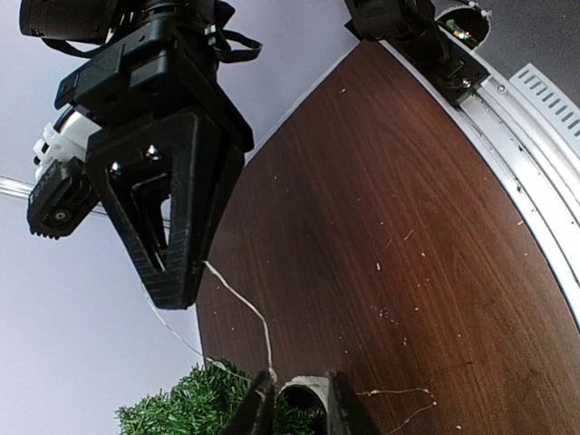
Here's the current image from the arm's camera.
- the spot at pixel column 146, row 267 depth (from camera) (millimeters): 115
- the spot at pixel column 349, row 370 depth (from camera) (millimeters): 377
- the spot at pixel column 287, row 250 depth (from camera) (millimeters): 517
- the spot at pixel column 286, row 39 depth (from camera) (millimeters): 501
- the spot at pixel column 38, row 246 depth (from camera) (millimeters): 555
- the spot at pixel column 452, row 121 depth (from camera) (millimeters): 334
